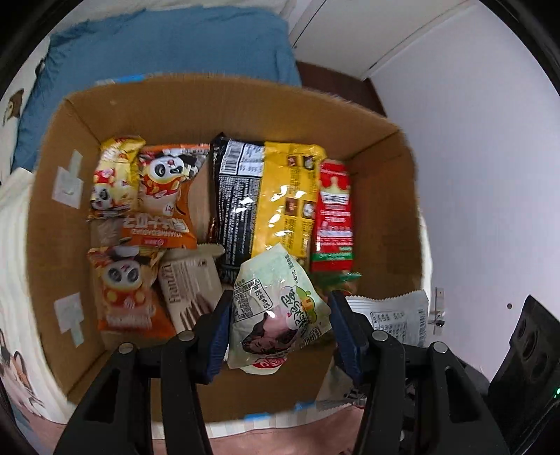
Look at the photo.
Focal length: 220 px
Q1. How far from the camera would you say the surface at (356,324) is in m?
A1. 0.082

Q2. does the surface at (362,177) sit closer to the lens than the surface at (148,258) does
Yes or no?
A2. No

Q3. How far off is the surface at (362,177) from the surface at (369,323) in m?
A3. 0.203

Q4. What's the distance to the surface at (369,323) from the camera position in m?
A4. 0.083

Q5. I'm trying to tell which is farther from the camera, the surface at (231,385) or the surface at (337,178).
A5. surface at (337,178)

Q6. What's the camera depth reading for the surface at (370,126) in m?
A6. 0.184

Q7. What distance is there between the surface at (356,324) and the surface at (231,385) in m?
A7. 0.133

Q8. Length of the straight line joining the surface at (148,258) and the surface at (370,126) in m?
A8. 0.246

